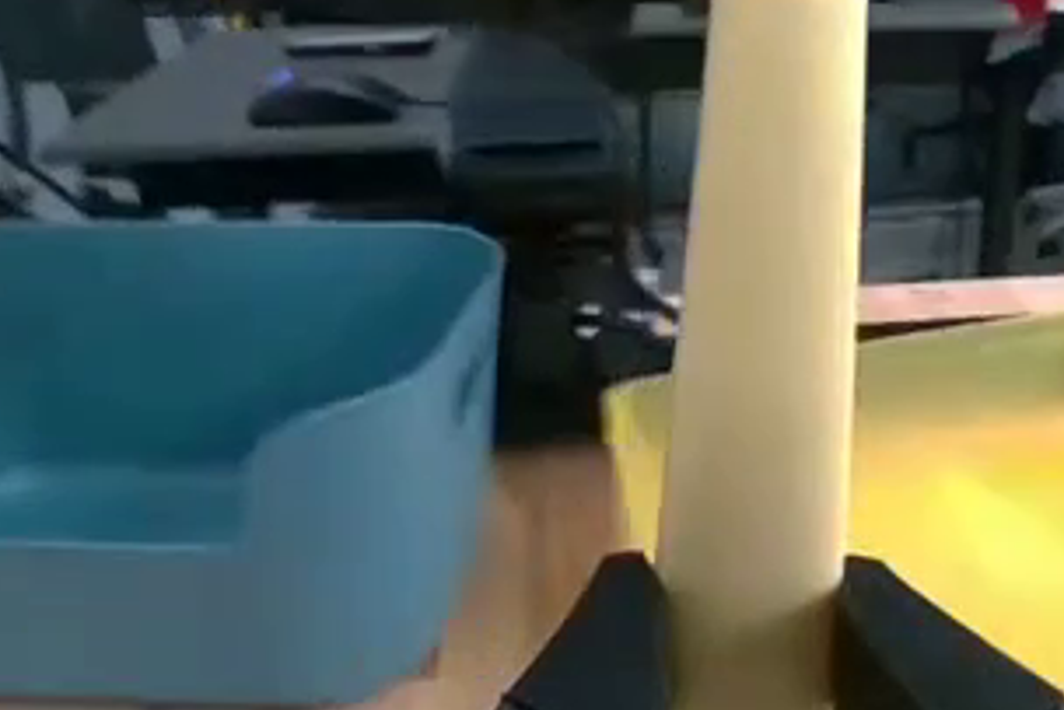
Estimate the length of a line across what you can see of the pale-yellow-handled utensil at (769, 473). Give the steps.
True span ≈ 1.6 cm
Endpoints: (667, 468), (849, 477)
Span in the image = sqrt((849 - 667)^2 + (477 - 468)^2) = 182 px
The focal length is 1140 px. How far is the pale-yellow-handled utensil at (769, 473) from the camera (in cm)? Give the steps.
Depth = focal length * true span / span in the image = 1140 * 1.6 / 182 = 10.0 cm
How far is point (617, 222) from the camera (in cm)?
53.3
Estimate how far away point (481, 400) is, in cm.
42.5
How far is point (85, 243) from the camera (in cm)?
48.1
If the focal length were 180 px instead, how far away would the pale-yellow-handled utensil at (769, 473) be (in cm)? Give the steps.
Depth = focal length * true span / span in the image = 180 * 1.6 / 182 = 1.6 cm
